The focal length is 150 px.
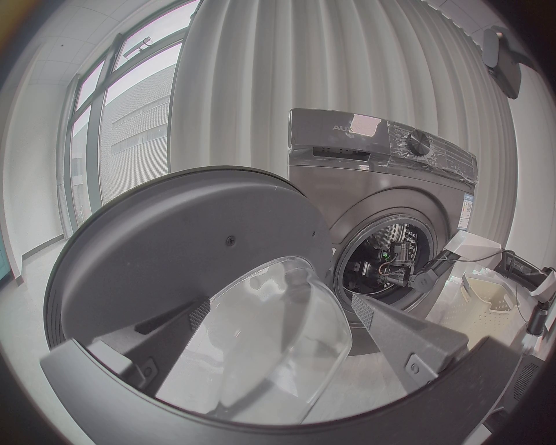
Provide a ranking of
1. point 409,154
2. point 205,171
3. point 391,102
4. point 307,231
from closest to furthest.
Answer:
point 205,171, point 307,231, point 409,154, point 391,102

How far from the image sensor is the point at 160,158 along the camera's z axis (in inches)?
36.92

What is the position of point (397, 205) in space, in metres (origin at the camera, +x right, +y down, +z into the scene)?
(0.282, -0.038, 0.294)

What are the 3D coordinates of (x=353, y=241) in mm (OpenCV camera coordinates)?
(180, 45, 333)

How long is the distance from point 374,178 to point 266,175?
261 millimetres

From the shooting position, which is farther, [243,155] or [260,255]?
[243,155]

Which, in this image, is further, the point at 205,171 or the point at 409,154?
the point at 409,154

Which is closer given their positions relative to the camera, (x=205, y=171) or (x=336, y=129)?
(x=205, y=171)

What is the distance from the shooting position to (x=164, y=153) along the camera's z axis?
3.009 feet

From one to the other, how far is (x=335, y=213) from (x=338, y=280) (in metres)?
0.18

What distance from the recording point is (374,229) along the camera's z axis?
12.42 inches

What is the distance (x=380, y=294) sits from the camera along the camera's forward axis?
1.409 feet

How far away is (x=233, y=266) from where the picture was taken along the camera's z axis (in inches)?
4.19

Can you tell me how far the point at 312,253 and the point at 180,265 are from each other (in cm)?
17.7

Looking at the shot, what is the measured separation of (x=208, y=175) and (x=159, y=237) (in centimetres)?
5.0

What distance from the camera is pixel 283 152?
692 millimetres

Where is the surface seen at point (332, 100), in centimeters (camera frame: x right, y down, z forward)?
(26.9, -58.9, 57.9)

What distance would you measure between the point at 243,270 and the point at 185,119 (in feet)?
3.01

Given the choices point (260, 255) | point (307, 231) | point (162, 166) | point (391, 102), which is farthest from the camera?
point (162, 166)

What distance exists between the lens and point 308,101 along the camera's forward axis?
1.975ft

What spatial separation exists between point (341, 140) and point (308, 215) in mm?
194

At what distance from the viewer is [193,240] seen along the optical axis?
0.08 m

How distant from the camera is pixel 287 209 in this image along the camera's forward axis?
14.4 centimetres
